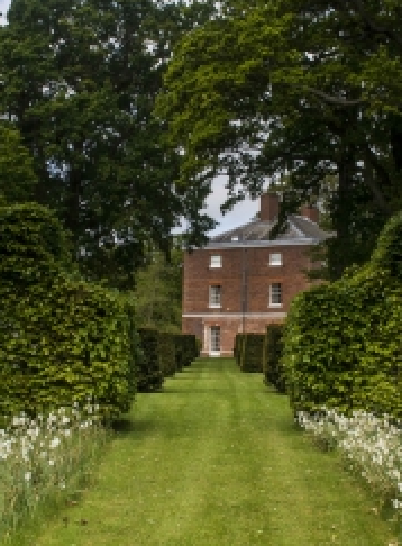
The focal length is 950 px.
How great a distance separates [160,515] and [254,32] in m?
16.1

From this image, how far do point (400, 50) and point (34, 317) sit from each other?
13.8 meters

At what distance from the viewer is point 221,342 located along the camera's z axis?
55882 mm

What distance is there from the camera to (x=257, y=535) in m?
8.17

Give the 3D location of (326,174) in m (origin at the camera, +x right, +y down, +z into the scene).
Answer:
(3.54, -2.80, 26.69)

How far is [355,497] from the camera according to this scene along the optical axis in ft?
32.0

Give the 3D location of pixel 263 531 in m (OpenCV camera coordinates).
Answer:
(0.53, 2.17, 8.32)

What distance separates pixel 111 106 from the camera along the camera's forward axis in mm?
30809

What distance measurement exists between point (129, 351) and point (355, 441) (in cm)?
453

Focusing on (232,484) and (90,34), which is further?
(90,34)

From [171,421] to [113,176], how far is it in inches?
604

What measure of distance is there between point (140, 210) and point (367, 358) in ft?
56.6

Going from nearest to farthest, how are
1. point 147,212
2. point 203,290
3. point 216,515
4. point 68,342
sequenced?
point 216,515, point 68,342, point 147,212, point 203,290

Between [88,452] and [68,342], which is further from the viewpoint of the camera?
[68,342]

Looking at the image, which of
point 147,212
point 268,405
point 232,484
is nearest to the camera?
point 232,484

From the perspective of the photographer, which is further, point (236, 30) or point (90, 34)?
point (90, 34)

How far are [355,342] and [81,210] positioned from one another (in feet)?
59.7

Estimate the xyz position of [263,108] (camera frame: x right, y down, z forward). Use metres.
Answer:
(1.57, -4.11, 23.60)

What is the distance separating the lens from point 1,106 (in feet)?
100

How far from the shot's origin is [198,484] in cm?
1041

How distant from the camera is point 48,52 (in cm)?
3202

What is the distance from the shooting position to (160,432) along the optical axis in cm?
1475

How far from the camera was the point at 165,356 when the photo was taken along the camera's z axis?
3049 cm
